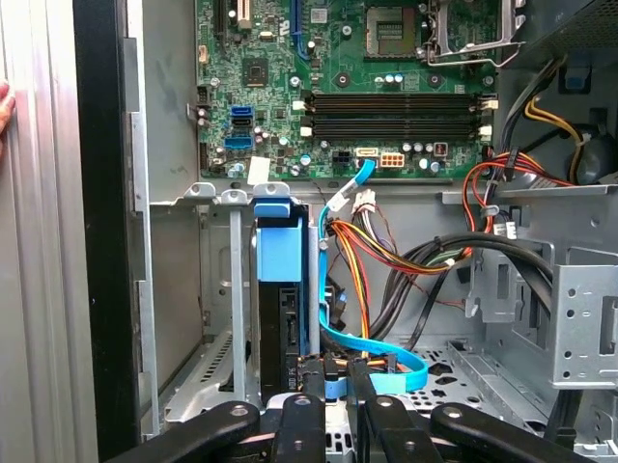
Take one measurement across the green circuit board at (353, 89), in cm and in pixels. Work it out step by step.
True span ≈ 24.3 cm
Opposite edges: (198, 89), (492, 89)
Span in pixels = 492 - 198 = 294 px
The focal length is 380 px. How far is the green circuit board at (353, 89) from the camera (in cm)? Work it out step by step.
Distance from the camera = focal length · true span / span in pixels = 380 · 24.3 / 294 = 31.4 cm
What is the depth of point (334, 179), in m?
0.331
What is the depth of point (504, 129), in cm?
30.9
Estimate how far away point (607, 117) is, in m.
0.322
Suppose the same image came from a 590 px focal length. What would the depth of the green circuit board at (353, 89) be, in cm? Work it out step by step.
Distance from the camera = focal length · true span / span in pixels = 590 · 24.3 / 294 = 48.8 cm
